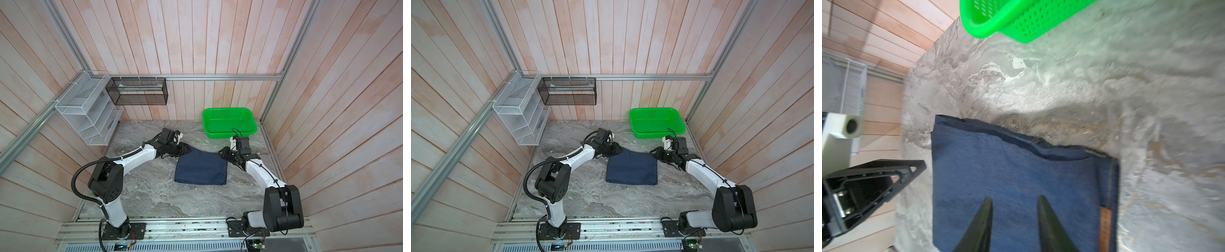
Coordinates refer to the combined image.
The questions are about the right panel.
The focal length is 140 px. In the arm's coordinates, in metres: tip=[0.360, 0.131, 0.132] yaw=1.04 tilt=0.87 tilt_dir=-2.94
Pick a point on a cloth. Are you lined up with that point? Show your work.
Cloth: at (1018, 170)
Going straight down, the gripper lands at: (1059, 179)
Gap right in the image ~ -0.056 m
Gap up in the image ~ 0.004 m
Image right, in the arm's axes = (cos(yaw), sin(yaw)) = (cos(1.04), sin(1.04)) = (0.506, 0.862)
Image up, in the arm's axes = (-sin(yaw), cos(yaw)) = (-0.862, 0.506)
Move = gap right * image right + gap up * image up = -0.056 * (0.506, 0.862) + 0.004 * (-0.862, 0.506) = (-0.032, -0.046) m
New position = tip + move = (0.360, 0.131) + (-0.032, -0.046) = (0.328, 0.085) m
Length of the move = sqrt((-0.032)**2 + (-0.046)**2) = 0.056 m
Lined up (within 0.02 m)? 0.056 >= 0.02, so no
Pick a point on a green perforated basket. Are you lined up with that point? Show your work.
Green perforated basket: at (1018, 23)
Going straight down, the gripper lands at: (1059, 179)
Gap right in the image ~ -0.031 m
Gap up in the image ~ 0.180 m
Image right, in the arm's axes = (cos(yaw), sin(yaw)) = (cos(1.04), sin(1.04)) = (0.506, 0.862)
Image up, in the arm's axes = (-sin(yaw), cos(yaw)) = (-0.862, 0.506)
Move = gap right * image right + gap up * image up = -0.031 * (0.506, 0.862) + 0.180 * (-0.862, 0.506) = (-0.171, 0.064) m
New position = tip + move = (0.360, 0.131) + (-0.171, 0.064) = (0.189, 0.195) m
Length of the move = sqrt((-0.171)**2 + 0.064**2) = 0.183 m
Lined up (within 0.02 m)? 0.183 >= 0.02, so no
